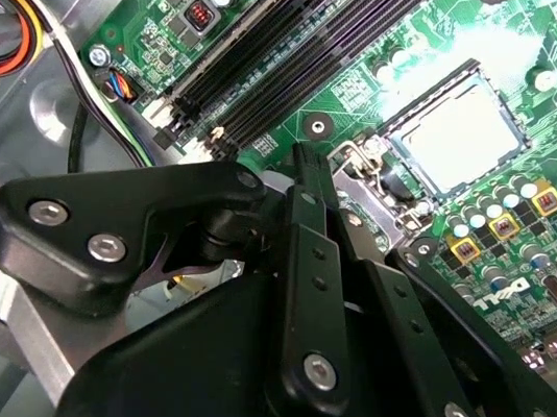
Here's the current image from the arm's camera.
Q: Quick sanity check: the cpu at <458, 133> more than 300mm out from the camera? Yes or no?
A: No
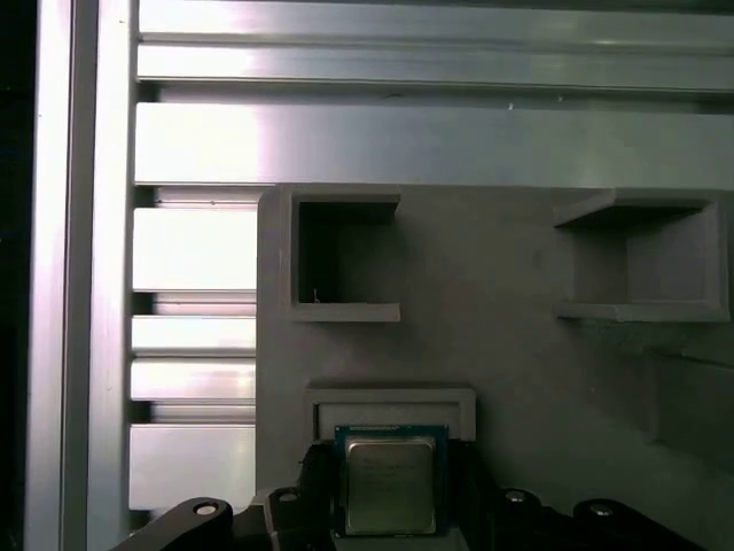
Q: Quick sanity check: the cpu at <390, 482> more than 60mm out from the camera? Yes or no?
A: Yes
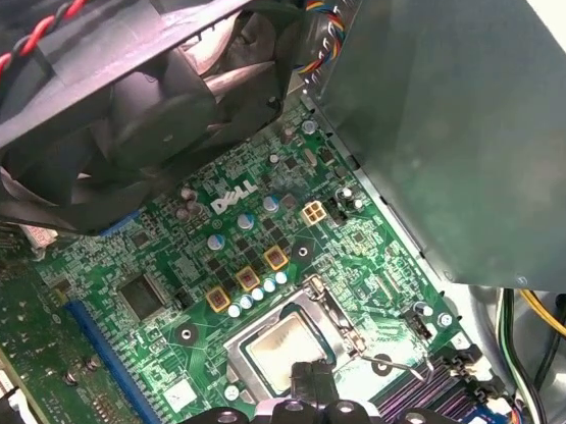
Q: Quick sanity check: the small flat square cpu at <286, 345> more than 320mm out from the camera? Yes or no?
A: No
